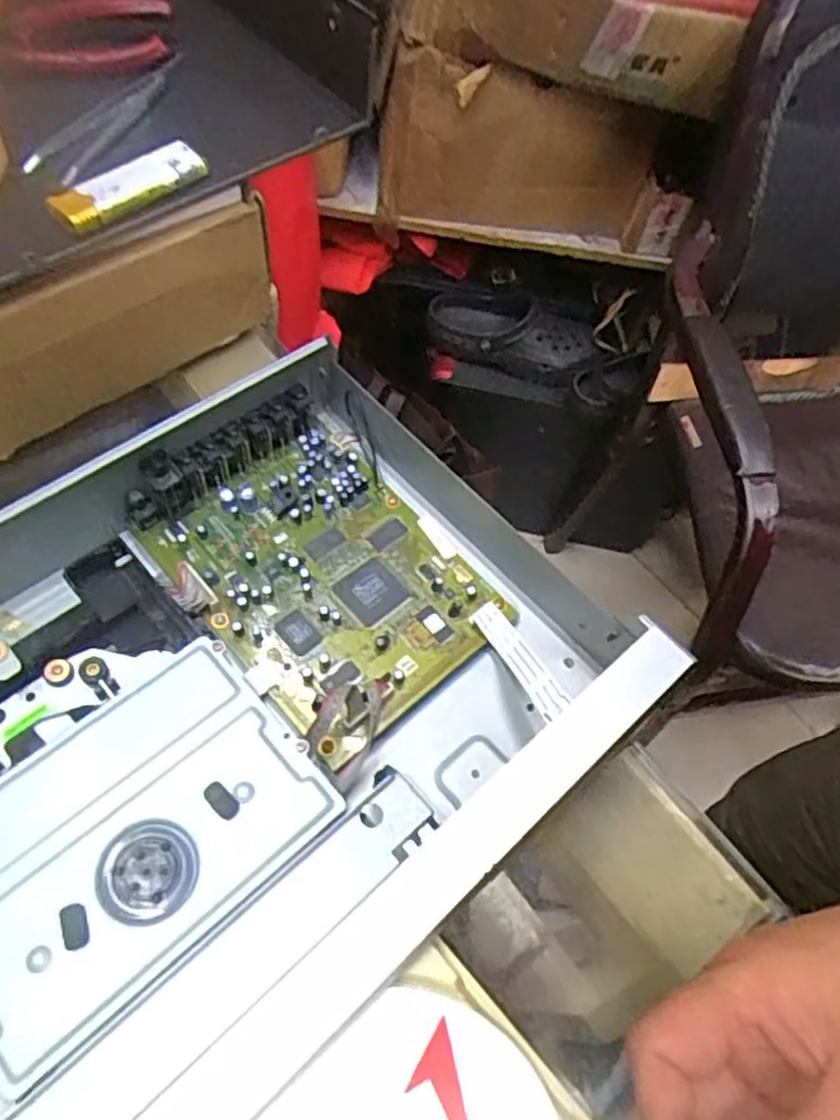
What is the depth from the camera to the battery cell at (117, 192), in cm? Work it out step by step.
Edges: (56, 218), (200, 156)
Real size parallel to the image plane ~ 7.8 cm
Size in pixels = sqrt((200 - 56)**2 + (218 - 156)**2) = 157 px
Focal length ~ 750 px
Depth = focal length * real size / size in pixels = 750 * 7.8 / 157 = 37.3 cm
